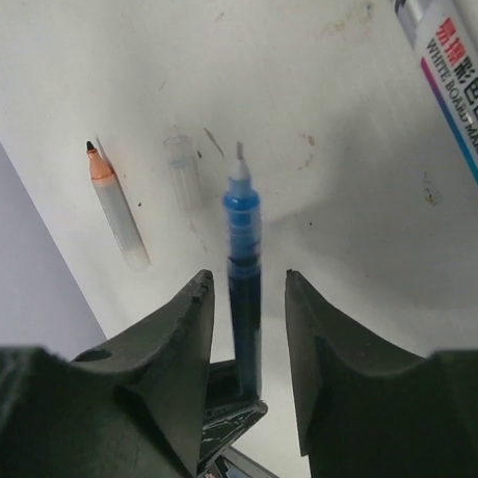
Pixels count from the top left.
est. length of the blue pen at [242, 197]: 0.097 m.
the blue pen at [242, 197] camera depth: 0.093 m.
